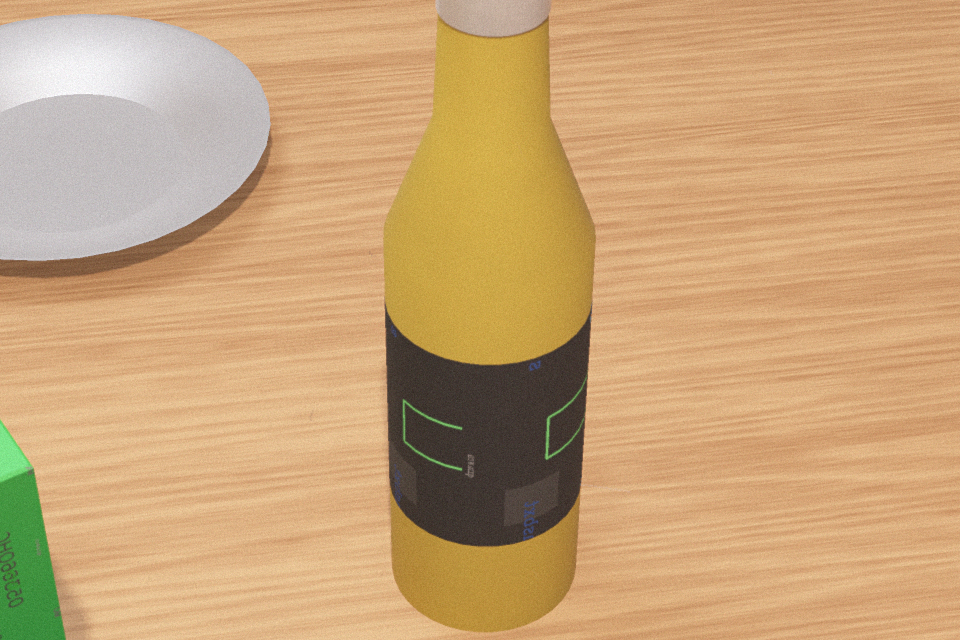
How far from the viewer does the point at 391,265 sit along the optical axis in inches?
22.93

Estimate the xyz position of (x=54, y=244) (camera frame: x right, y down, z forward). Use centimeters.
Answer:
(-15.8, -2.8, 78.1)

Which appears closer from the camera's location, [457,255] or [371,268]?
[457,255]

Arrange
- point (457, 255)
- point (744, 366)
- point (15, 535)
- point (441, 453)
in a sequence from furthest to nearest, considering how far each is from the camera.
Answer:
point (744, 366)
point (441, 453)
point (457, 255)
point (15, 535)

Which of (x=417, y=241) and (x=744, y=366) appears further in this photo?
(x=744, y=366)

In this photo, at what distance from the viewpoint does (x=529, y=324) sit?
57.6cm

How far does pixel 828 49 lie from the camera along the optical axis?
2.966 ft

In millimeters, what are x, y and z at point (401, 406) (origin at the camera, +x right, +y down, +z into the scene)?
(-23, 25, 613)

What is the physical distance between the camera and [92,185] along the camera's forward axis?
2.695 feet

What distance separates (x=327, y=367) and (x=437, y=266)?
7.48 inches

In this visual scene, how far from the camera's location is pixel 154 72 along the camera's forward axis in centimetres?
86.7

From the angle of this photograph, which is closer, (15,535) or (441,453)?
(15,535)

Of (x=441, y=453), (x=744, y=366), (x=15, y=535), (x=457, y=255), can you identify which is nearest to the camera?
(x=15, y=535)

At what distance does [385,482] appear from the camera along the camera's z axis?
708 mm

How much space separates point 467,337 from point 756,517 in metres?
0.165

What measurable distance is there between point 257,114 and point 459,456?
26.7 centimetres

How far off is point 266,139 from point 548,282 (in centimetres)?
27.4

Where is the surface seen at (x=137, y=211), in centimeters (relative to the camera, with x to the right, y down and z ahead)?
(-13.2, -4.2, 80.9)

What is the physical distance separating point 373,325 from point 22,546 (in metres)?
0.274

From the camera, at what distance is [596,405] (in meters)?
0.737

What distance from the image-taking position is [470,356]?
0.582m

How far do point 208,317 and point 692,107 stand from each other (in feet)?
0.757

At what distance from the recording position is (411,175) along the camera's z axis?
0.573 m
